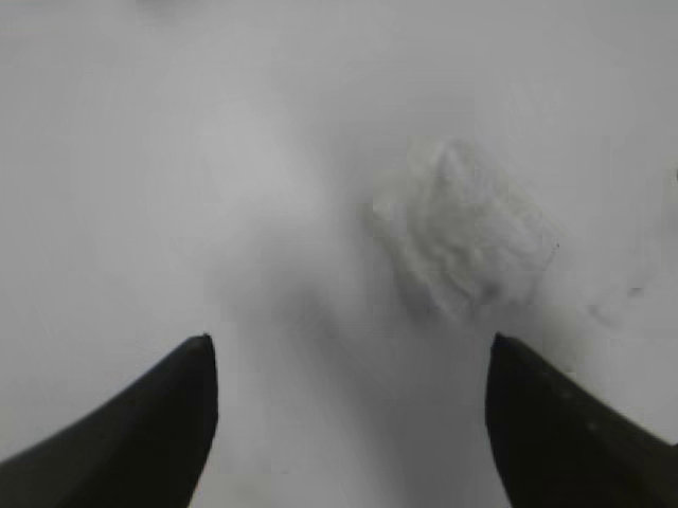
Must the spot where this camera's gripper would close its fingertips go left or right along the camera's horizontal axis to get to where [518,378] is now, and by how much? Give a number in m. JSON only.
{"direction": "right", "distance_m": 0.031}

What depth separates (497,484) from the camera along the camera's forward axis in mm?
238

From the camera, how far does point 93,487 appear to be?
6.6 cm

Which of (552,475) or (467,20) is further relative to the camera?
(467,20)

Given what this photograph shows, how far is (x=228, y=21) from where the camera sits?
20.7cm

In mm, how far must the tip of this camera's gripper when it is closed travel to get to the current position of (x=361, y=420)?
122

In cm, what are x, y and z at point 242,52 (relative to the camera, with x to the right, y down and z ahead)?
(-4.0, -7.5, 20.9)

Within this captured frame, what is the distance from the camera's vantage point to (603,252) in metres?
0.224

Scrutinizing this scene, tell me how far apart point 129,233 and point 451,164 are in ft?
0.449

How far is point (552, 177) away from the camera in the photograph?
21.9 centimetres

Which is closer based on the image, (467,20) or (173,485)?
(173,485)

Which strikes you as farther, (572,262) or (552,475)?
(572,262)

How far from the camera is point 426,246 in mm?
221

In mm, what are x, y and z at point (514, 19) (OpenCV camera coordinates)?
(69, -88, 210)

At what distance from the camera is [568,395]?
0.091 metres

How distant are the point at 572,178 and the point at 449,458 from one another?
135 millimetres

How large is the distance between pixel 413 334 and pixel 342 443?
5.9cm

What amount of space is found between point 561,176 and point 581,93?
0.034 meters

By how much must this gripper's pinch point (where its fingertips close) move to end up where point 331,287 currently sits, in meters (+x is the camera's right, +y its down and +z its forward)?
(-0.007, -0.012, 0.103)

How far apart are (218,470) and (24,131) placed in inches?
6.50

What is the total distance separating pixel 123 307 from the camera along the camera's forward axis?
222 millimetres

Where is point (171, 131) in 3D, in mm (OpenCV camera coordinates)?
(-70, -44, 212)

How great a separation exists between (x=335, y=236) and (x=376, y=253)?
19mm

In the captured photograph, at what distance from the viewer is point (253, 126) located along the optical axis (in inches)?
8.38

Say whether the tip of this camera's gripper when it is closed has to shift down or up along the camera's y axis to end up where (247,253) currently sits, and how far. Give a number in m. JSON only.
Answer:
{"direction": "up", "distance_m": 0.027}
